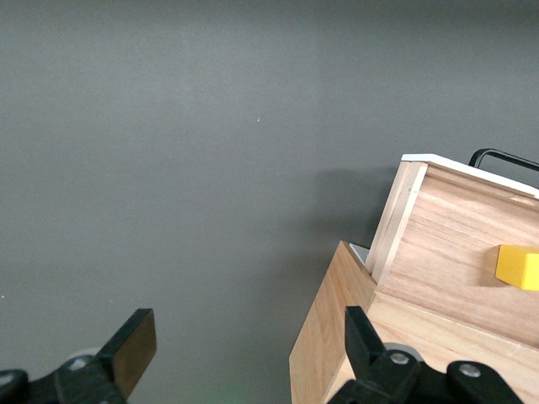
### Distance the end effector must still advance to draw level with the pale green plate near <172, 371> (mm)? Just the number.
no pale green plate visible

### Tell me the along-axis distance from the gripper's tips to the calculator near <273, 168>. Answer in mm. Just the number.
no calculator in view

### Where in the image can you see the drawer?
<458, 244>

